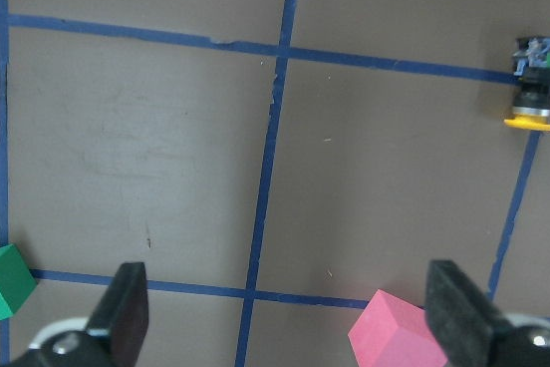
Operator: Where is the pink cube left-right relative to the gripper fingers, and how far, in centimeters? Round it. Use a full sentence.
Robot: The side-to-side move that centers the gripper on the pink cube is 11 centimetres right.
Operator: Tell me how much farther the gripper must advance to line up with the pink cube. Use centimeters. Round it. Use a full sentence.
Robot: Counting only the direction the gripper points, the pink cube is ahead of the jaw tips by 22 centimetres.
